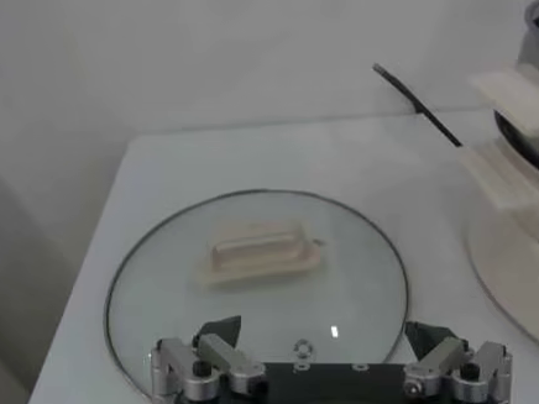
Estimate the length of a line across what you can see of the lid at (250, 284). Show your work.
Actual span ≈ 27.7 cm
Edges: (106, 304), (402, 264)
Span in pixels = sqrt((402 - 106)^2 + (304 - 264)^2) = 299 px
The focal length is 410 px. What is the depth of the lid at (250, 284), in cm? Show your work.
Distance from the camera = focal length * actual span / span in pixels = 410 * 27.7 / 299 = 38.0 cm
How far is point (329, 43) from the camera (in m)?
0.56
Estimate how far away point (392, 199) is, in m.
0.48
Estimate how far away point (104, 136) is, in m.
0.59
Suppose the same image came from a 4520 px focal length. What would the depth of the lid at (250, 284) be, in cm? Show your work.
Distance from the camera = focal length * actual span / span in pixels = 4520 * 27.7 / 299 = 418.7 cm
